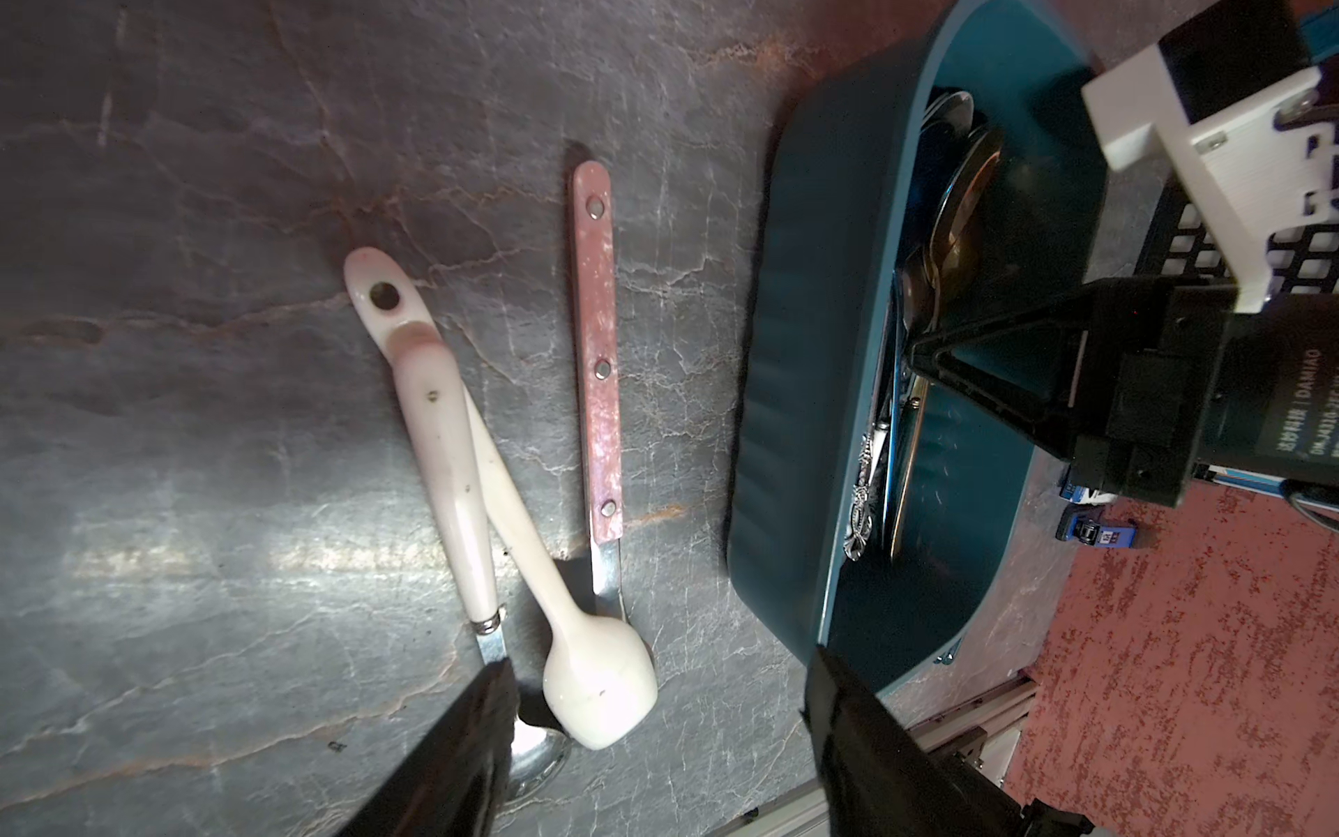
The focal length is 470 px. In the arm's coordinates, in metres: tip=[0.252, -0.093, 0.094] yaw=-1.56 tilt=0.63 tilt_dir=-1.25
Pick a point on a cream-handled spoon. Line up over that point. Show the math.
Cream-handled spoon: at (441, 435)
Spot straight below the gripper: (537, 527)
Offset right in the picture ≈ -0.026 m
Offset up in the picture ≈ 0.035 m
Picture right, in the arm's axes = (cos(yaw), sin(yaw)) = (cos(-1.56), sin(-1.56)) = (0.011, -1.000)
Picture up, in the arm's axes = (-sin(yaw), cos(yaw)) = (1.000, 0.011)
Move = offset right · picture right + offset up · picture up = -0.026 · (0.011, -1.000) + 0.035 · (1.000, 0.011) = (0.035, 0.026) m
Target = tip + move = (0.252, -0.093) + (0.035, 0.026) = (0.287, -0.067) m
Distance to move = √(0.035² + 0.026²) = 0.044 m
Lined up before the move (within 0.02 m)? 0.044 ≥ 0.02, so no
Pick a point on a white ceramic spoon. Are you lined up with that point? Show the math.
White ceramic spoon: at (601, 688)
Spot straight below the gripper: (537, 527)
Offset right in the picture ≈ 0.012 m
Offset up in the picture ≈ -0.055 m
Picture right, in the arm's axes = (cos(yaw), sin(yaw)) = (cos(-1.56), sin(-1.56)) = (0.011, -1.000)
Picture up, in the arm's axes = (-sin(yaw), cos(yaw)) = (1.000, 0.011)
Move = offset right · picture right + offset up · picture up = 0.012 · (0.011, -1.000) + (-0.055) · (1.000, 0.011) = (-0.055, -0.013) m
Target = tip + move = (0.252, -0.093) + (-0.055, -0.013) = (0.197, -0.106) m
Distance to move = √((-0.055)² + (-0.013)²) = 0.057 m
Lined up (within 0.02 m)? 0.057 ≥ 0.02, so no
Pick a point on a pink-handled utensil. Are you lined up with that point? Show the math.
Pink-handled utensil: at (598, 349)
Spot straight below the gripper: (537, 527)
Offset right in the picture ≈ 0.024 m
Offset up in the picture ≈ 0.052 m
Picture right, in the arm's axes = (cos(yaw), sin(yaw)) = (cos(-1.56), sin(-1.56)) = (0.011, -1.000)
Picture up, in the arm's axes = (-sin(yaw), cos(yaw)) = (1.000, 0.011)
Move = offset right · picture right + offset up · picture up = 0.024 · (0.011, -1.000) + 0.052 · (1.000, 0.011) = (0.052, -0.023) m
Target = tip + move = (0.252, -0.093) + (0.052, -0.023) = (0.304, -0.116) m
Distance to move = √(0.052² + (-0.023)²) = 0.057 m
Lined up (within 0.02 m)? 0.057 ≥ 0.02, so no
